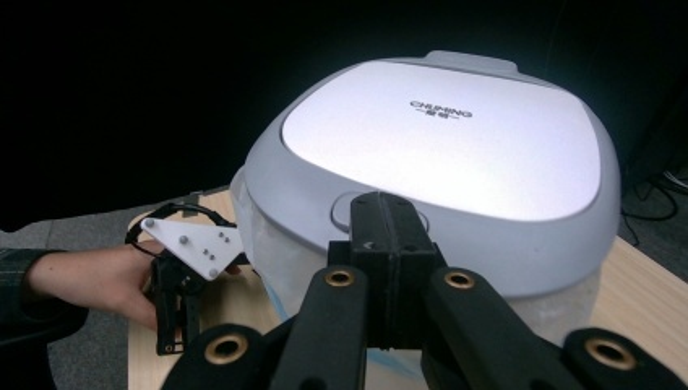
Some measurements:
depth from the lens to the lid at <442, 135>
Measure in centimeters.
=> Its depth is about 19.0 cm.
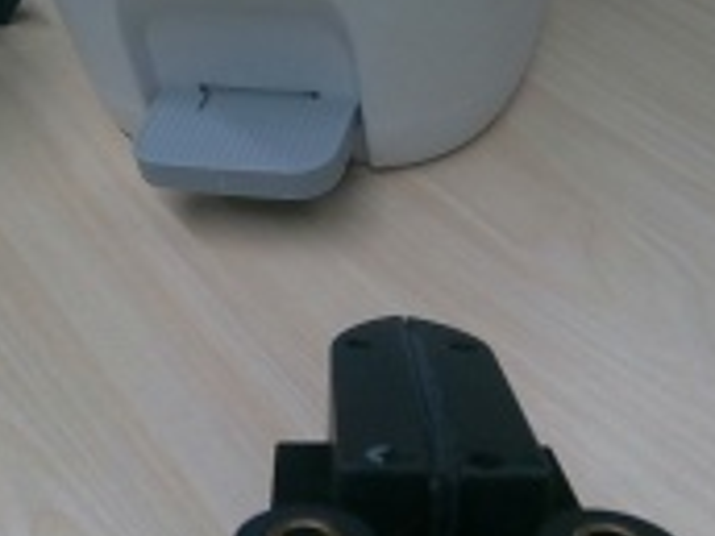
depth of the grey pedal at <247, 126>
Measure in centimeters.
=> Its depth is about 28.7 cm.
